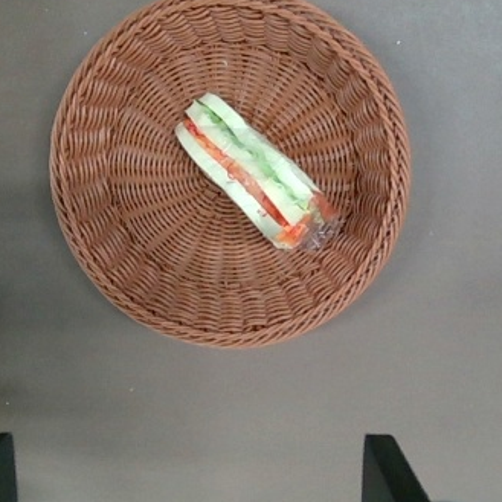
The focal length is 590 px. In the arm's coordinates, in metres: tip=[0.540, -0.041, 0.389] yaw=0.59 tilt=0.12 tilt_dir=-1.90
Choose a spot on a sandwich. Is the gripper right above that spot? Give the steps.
Sandwich: at (255, 174)
Where the gripper would land: (262, 210)
Error right in the image ≈ 0.000 m
Error up in the image ≈ 0.043 m
Image right, in the arm's axes = (cos(yaw), sin(yaw)) = (cos(0.59), sin(0.59)) = (0.831, 0.556)
Image up, in the arm's axes = (-sin(yaw), cos(yaw)) = (-0.556, 0.831)
Move = error right × image right + error up × image up = 0.000 × (0.831, 0.556) + 0.043 × (-0.556, 0.831) = (-0.024, 0.036) m
Goal = tip + move = (0.540, -0.041) + (-0.024, 0.036) = (0.516, -0.005) m
Length of the move = √((-0.024)² + 0.036²) = 0.043 m
Lined up (within 0.02 m)? 0.043 ≥ 0.02, so no
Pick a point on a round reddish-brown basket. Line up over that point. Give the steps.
Round reddish-brown basket: at (112, 246)
Where the gripper would land: (262, 210)
Error right in the image ≈ -0.133 m
Error up in the image ≈ -0.029 m
Image right, in the arm's axes = (cos(yaw), sin(yaw)) = (cos(0.59), sin(0.59)) = (0.831, 0.556)
Image up, in the arm's axes = (-sin(yaw), cos(yaw)) = (-0.556, 0.831)
Move = error right × image right + error up × image up = -0.133 × (0.831, 0.556) + (-0.029) × (-0.556, 0.831) = (-0.094, -0.098) m
Goal = tip + move = (0.540, -0.041) + (-0.094, -0.098) = (0.446, -0.139) m
Length of the move = √((-0.094)² + (-0.098)²) = 0.136 m
Already lined up (within 0.02 m)? 0.136 ≥ 0.02, so no
